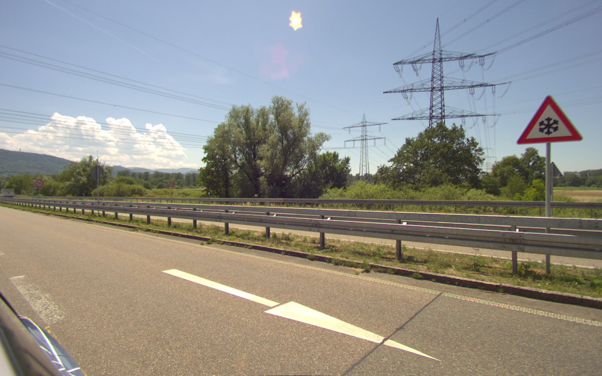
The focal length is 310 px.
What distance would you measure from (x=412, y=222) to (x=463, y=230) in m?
1.32

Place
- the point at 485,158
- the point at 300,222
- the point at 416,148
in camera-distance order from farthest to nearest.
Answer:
the point at 416,148, the point at 485,158, the point at 300,222

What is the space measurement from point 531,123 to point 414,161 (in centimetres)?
4118

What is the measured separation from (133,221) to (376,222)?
1096 centimetres

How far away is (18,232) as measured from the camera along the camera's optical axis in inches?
422

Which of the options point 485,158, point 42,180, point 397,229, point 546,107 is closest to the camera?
point 546,107

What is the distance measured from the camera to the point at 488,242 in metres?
5.13

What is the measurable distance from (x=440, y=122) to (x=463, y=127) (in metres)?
3.47

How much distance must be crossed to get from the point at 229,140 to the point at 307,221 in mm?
35123

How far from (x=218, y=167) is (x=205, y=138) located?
4682 millimetres

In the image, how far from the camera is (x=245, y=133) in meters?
42.3

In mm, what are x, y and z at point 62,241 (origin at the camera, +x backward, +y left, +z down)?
(-8845, 6599, 1493)

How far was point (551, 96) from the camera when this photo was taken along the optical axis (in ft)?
16.2

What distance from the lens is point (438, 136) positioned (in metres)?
46.6

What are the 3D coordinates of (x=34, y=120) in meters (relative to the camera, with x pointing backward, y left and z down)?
(-42.26, 35.45, -8.68)

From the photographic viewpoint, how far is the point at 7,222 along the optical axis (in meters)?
14.3

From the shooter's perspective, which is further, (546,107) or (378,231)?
(378,231)

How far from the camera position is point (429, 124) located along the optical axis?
46.9 metres

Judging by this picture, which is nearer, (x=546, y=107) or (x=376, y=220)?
(x=546, y=107)

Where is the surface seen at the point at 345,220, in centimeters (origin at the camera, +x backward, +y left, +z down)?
(-696, -110, 73)

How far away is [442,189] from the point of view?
118 feet

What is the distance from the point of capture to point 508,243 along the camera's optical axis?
4.92 meters

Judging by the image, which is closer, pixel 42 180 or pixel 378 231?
pixel 378 231
